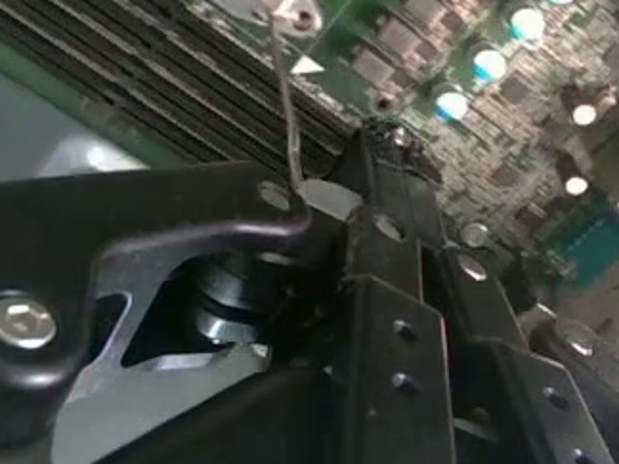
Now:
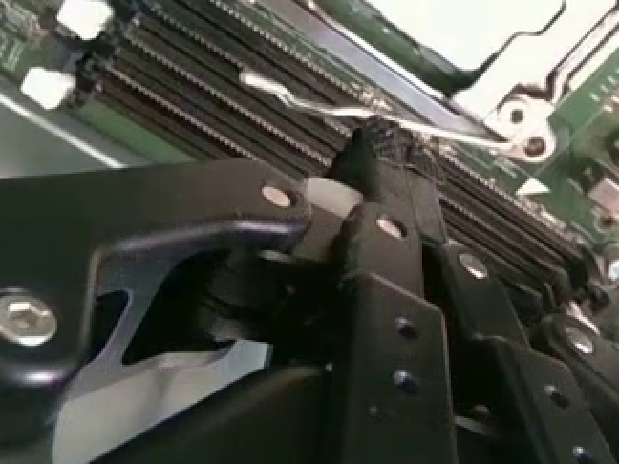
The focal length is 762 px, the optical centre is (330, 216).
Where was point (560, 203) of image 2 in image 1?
[335, 83]
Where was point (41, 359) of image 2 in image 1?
on the gripper
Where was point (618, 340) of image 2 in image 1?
hidden
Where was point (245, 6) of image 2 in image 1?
out of view
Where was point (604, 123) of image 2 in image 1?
out of view
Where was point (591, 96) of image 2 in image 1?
out of view
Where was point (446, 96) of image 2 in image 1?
out of view
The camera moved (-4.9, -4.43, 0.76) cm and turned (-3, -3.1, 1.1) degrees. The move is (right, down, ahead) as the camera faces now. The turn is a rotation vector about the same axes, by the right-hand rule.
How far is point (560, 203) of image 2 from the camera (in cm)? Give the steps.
In image 1: (335, 83)
Lens distortion: small
Without the rotation = (335, 83) rotated by (3, 3.1, -1.1) degrees = (374, 41)
Parallax in x = 374 - 560 = -186 px
Pixels from centre = 374 - 330 = 44 px
Depth = (focal length * move right - pixels from centre * move ahead) / parallax = (762 * (-4.9) - 44 * 0.76) / (-186) = (-3733.8 - 33.44) / (-186) = -3767.24 / (-186) = 20.3 cm
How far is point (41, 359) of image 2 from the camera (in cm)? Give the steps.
In image 1: it moves with the camera, so can't triangulate
Depth by eye ~ 6.7 cm
